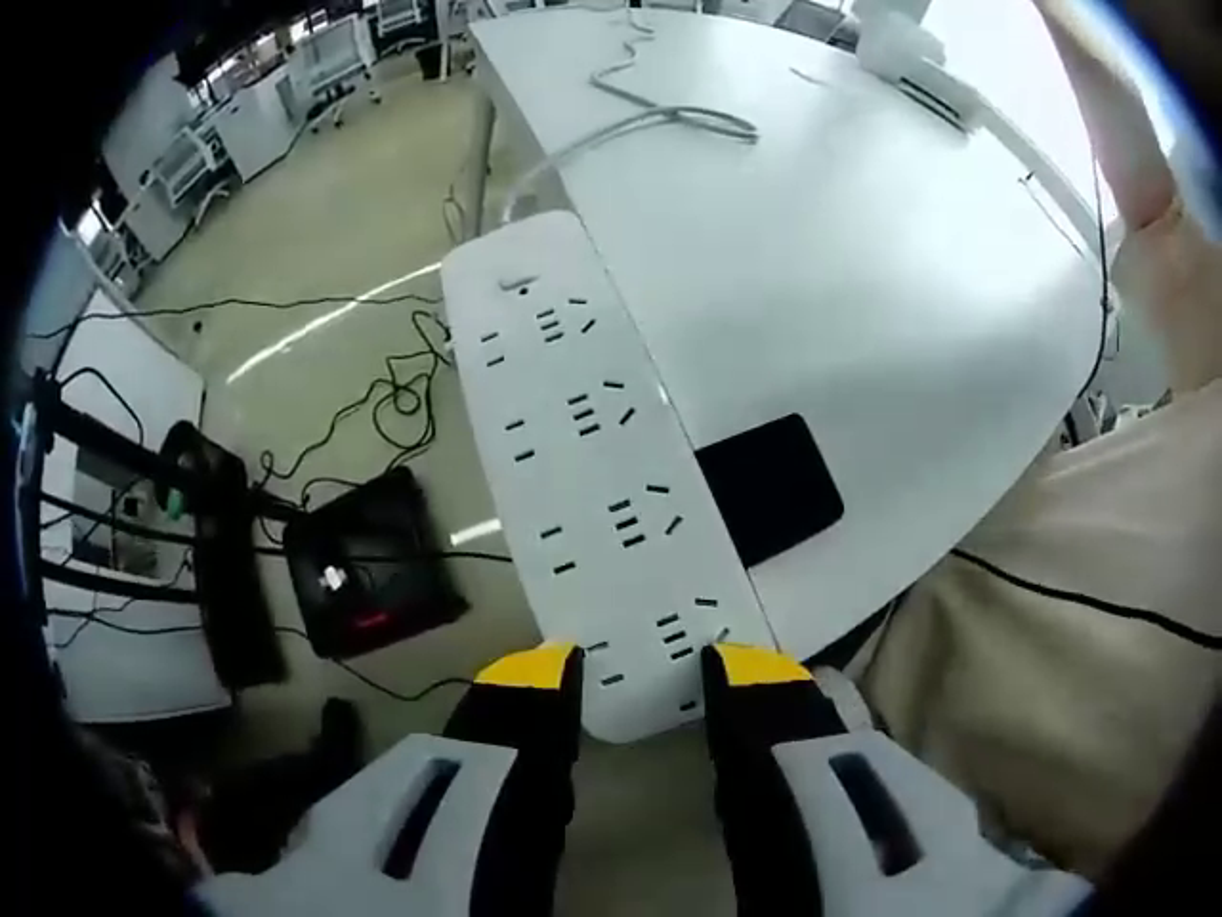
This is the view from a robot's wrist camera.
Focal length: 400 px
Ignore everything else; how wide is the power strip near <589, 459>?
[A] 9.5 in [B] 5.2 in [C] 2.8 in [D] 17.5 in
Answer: C
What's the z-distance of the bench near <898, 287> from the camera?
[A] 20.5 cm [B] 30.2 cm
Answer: A
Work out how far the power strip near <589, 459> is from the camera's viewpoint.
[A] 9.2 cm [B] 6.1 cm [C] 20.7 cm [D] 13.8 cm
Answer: D
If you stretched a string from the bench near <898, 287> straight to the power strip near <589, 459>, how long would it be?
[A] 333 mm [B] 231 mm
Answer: B
